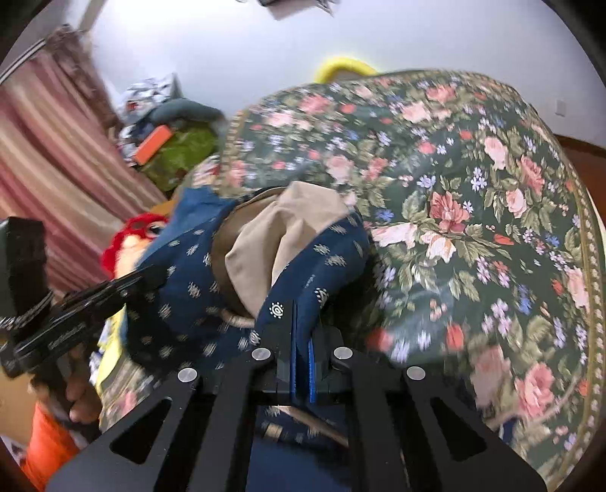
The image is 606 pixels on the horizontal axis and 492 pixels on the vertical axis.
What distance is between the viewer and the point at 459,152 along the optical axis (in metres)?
0.22

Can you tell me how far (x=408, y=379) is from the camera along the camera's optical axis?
0.06 m

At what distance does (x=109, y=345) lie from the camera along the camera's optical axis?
1.248 ft

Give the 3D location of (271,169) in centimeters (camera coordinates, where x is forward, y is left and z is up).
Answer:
(38.8, 4.2, 14.0)

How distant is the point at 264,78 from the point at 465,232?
130.7 centimetres

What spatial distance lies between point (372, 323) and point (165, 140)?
1442 mm

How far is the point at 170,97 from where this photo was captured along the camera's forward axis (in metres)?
1.12

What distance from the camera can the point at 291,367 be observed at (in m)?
0.07

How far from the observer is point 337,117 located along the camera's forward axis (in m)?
0.38

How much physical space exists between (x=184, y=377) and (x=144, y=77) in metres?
1.97

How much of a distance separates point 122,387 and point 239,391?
0.44 m

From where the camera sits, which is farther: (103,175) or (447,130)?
(103,175)

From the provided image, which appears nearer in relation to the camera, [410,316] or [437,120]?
[410,316]

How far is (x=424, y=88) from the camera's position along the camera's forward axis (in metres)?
0.31

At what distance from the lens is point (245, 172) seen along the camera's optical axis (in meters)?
0.41

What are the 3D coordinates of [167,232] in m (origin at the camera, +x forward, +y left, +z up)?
(0.317, 0.194, 0.027)

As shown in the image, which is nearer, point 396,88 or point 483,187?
point 483,187

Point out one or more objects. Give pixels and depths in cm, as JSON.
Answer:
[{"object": "floral bedspread", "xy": [474, 208], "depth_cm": 20.8}]
